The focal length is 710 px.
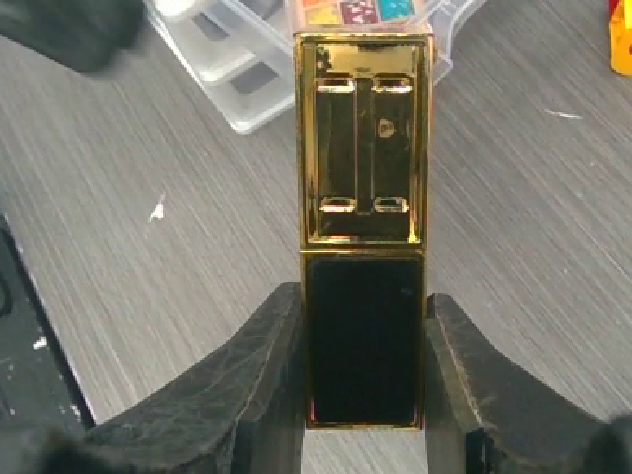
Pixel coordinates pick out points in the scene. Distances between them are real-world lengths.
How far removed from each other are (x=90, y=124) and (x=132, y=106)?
0.04 meters

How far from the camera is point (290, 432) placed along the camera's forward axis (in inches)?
4.46

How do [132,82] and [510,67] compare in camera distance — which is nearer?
[510,67]

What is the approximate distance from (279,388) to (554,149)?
1.354 ft

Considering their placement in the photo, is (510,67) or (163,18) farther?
(510,67)

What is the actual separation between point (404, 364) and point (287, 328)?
0.03 meters

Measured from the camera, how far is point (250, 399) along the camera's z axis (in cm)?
8.9

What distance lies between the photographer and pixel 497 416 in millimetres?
79

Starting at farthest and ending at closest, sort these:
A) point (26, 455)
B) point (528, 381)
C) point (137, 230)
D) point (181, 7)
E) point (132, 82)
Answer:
1. point (132, 82)
2. point (137, 230)
3. point (181, 7)
4. point (528, 381)
5. point (26, 455)

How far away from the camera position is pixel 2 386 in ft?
1.60

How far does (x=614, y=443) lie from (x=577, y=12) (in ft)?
1.73

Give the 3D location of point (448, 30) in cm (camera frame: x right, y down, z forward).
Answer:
(6.7, -10.4, 34.8)

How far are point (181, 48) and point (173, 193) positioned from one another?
0.373ft

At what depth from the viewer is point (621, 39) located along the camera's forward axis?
1.454ft

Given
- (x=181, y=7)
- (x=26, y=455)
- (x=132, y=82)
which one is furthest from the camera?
(x=132, y=82)

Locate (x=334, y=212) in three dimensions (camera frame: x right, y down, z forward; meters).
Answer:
(0.004, -0.004, 0.124)

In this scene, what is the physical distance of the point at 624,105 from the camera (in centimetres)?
46.9

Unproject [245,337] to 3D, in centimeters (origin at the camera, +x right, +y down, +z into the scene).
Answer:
(-1.1, 1.6, 11.4)

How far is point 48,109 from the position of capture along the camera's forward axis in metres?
0.57

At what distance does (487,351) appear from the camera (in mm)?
103

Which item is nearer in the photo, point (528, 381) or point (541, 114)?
point (528, 381)

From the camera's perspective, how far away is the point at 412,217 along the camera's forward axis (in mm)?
123

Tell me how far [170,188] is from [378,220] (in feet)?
1.36
